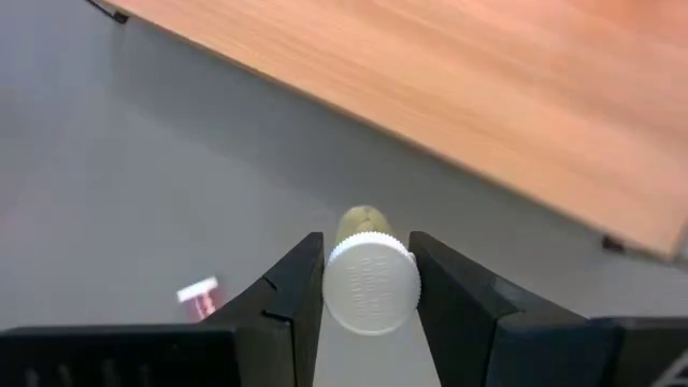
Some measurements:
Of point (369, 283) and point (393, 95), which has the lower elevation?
The one that's lower is point (393, 95).

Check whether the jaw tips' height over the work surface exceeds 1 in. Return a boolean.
True

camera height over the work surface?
The camera is 7.9 in above the work surface.

